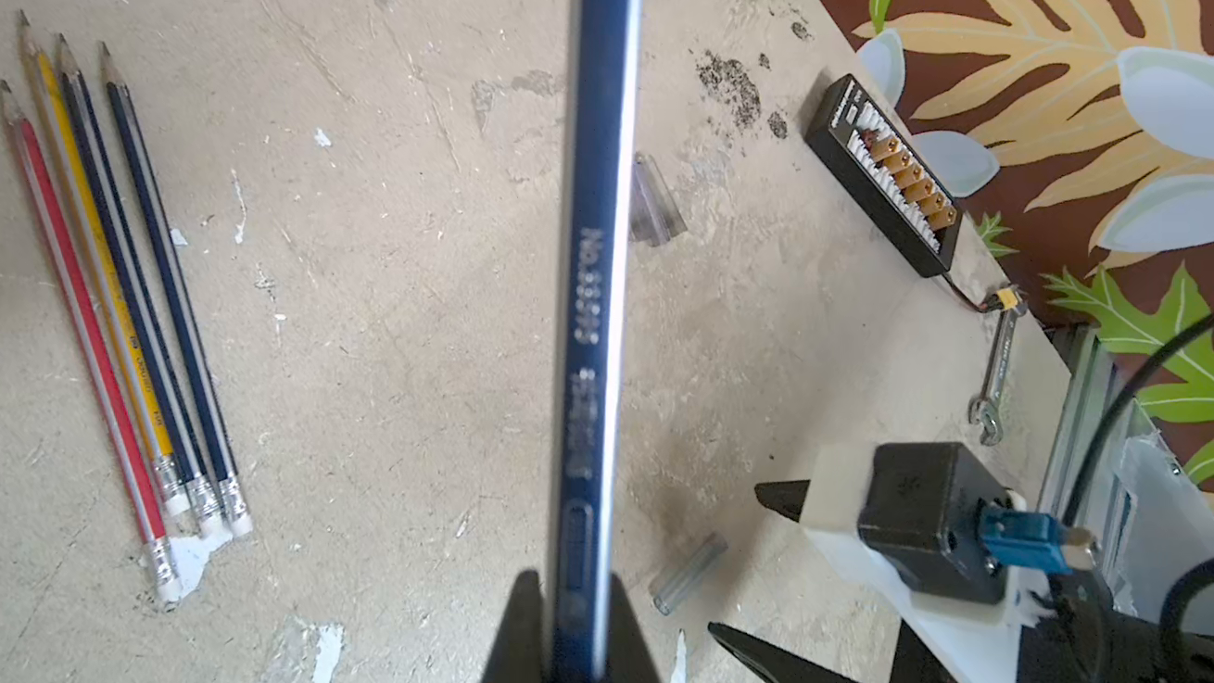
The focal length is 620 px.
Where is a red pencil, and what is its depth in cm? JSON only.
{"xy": [28, 146], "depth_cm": 22.7}
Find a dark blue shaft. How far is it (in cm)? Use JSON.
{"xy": [590, 444], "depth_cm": 6.3}
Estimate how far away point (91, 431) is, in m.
0.216
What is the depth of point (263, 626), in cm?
22.4
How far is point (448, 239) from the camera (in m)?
0.299
